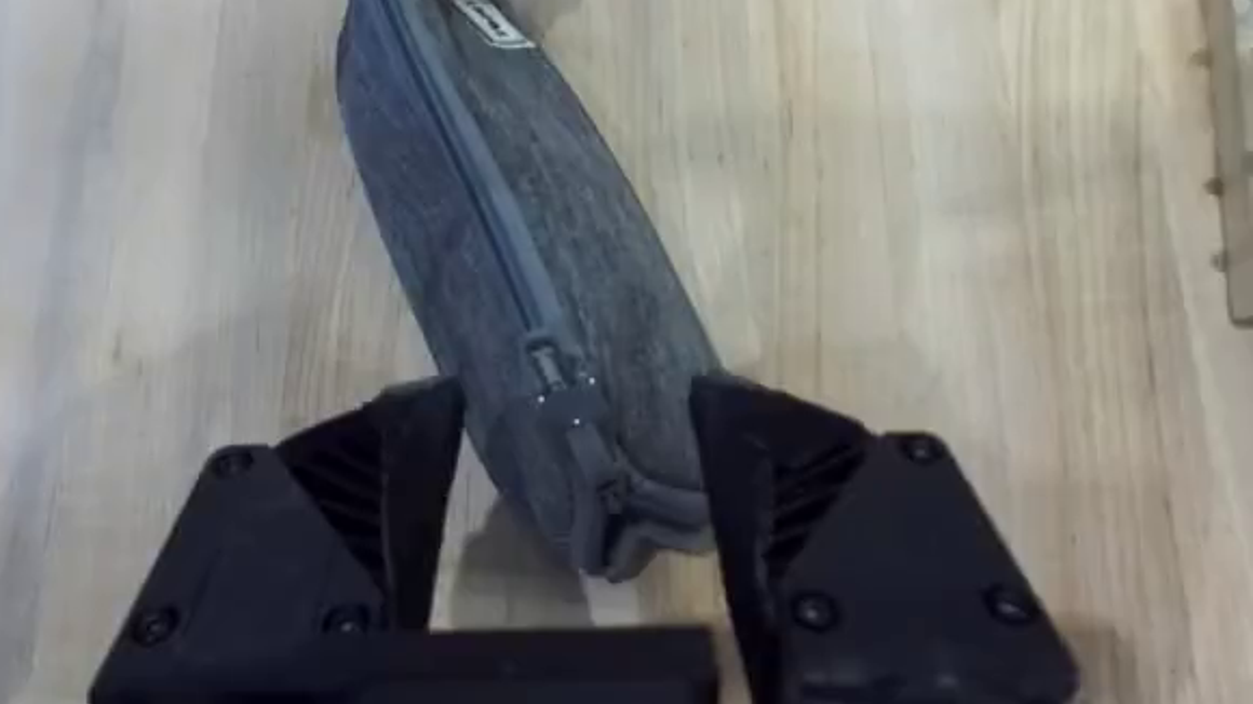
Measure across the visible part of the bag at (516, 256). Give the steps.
Actual size ~ 8.4 cm
Edges: (414, 304), (637, 200)
Size in pixels = sqrt((637 - 414)**2 + (304 - 200)**2) = 246 px
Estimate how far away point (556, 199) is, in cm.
21.7
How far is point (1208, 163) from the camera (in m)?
0.271
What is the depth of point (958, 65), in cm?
29.3
